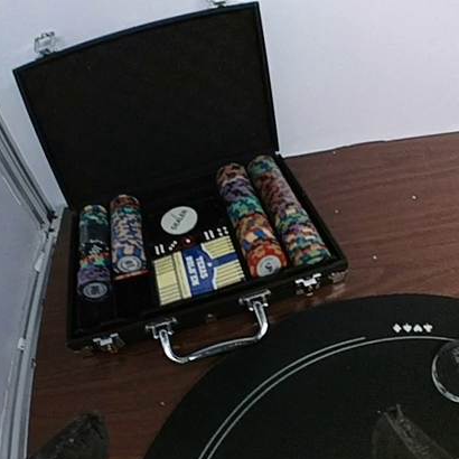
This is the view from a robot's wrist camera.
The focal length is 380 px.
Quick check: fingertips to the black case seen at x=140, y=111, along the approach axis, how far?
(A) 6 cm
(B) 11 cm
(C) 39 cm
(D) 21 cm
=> C
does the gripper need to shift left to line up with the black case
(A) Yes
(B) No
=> A
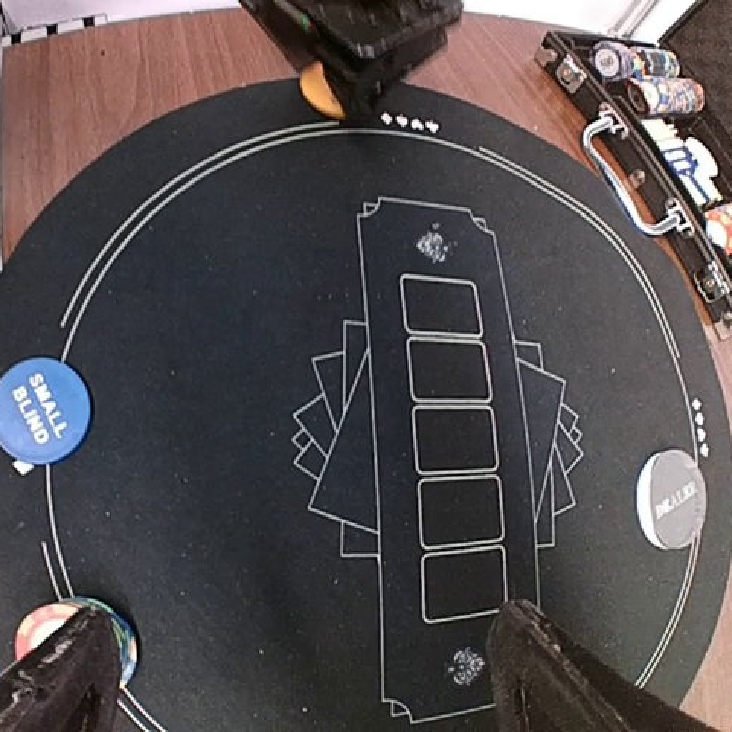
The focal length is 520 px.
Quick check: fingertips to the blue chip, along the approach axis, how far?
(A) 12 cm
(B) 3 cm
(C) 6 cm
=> A
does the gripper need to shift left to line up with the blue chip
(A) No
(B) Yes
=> B
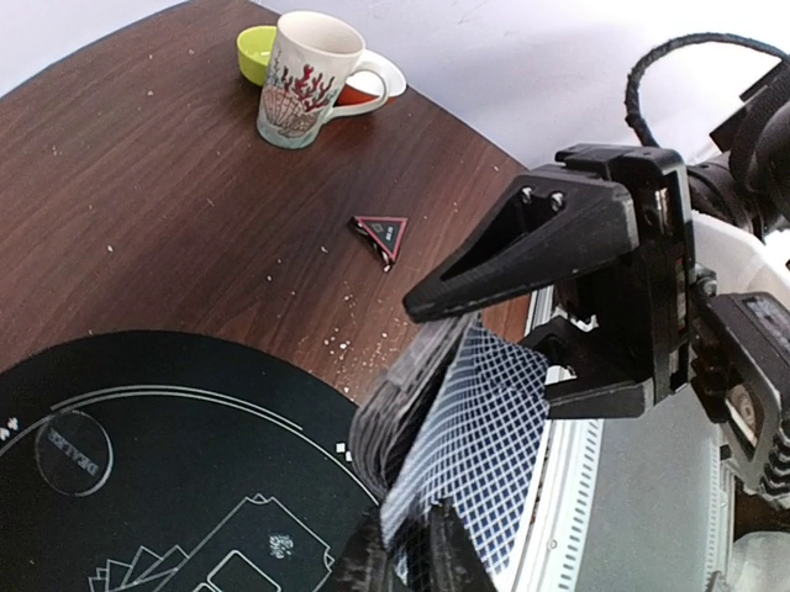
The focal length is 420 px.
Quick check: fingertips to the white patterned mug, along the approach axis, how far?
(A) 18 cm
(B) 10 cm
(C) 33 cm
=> C
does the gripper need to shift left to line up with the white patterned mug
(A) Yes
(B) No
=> A
